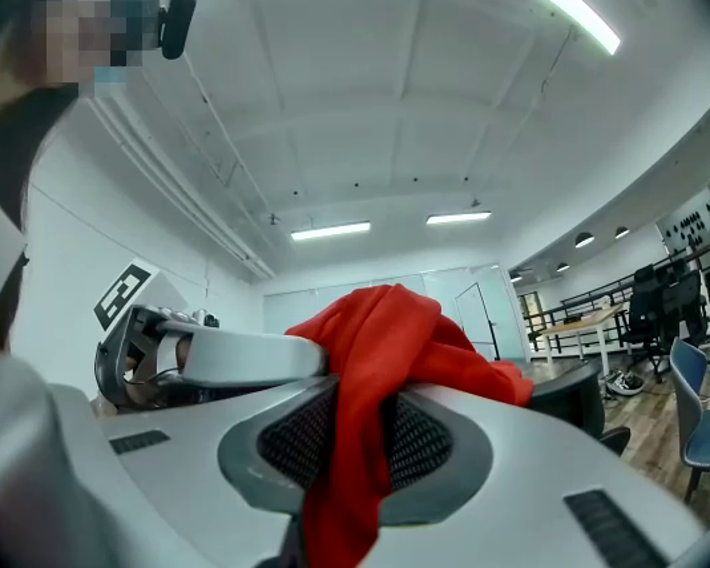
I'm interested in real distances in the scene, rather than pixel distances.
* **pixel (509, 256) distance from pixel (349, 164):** 13.6 feet
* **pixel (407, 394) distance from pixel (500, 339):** 16.5 feet
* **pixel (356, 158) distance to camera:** 9.2 feet
